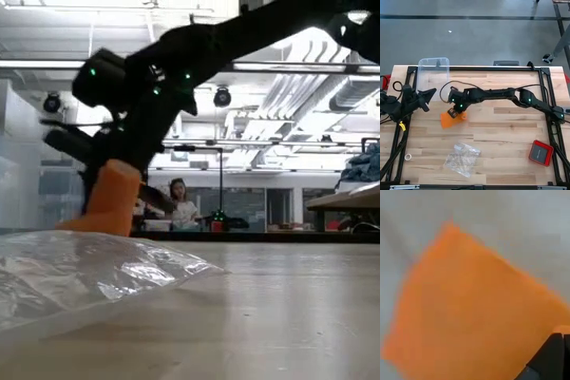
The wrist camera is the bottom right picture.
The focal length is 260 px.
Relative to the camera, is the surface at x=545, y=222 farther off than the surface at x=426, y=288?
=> Nope.
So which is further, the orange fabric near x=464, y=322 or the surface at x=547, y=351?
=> orange fabric near x=464, y=322
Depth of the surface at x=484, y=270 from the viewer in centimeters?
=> 13.3
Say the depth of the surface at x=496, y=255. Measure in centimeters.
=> 13.1
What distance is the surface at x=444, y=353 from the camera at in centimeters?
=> 14.5
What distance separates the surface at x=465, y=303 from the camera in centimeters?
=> 13.8
